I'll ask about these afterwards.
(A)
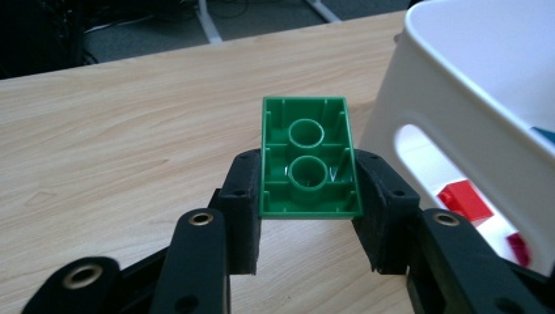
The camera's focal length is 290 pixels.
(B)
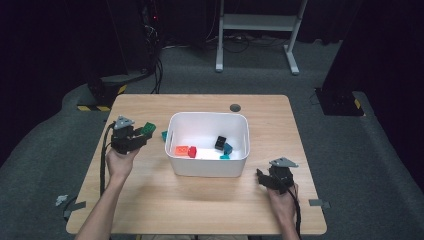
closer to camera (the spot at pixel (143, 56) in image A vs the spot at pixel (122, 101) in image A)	the spot at pixel (122, 101) in image A
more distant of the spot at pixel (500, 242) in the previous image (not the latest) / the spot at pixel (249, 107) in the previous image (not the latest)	the spot at pixel (249, 107) in the previous image (not the latest)
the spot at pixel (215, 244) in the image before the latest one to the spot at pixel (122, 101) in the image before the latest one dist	301 mm
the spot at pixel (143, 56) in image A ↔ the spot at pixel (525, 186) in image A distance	388 mm
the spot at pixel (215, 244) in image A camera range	60 mm
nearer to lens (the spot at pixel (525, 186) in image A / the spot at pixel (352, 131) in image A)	the spot at pixel (525, 186) in image A
